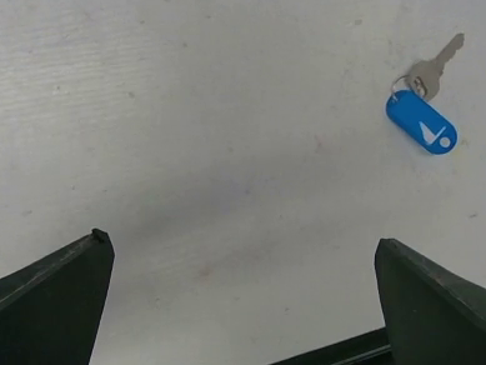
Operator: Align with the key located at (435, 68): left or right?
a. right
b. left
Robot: a. right
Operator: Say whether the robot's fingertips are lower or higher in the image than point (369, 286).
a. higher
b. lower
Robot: a. higher
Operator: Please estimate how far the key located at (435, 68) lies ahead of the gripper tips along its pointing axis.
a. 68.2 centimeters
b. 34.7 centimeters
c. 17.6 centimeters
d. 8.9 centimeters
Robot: c. 17.6 centimeters
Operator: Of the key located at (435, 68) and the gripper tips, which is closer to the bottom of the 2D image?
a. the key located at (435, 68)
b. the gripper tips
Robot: b. the gripper tips
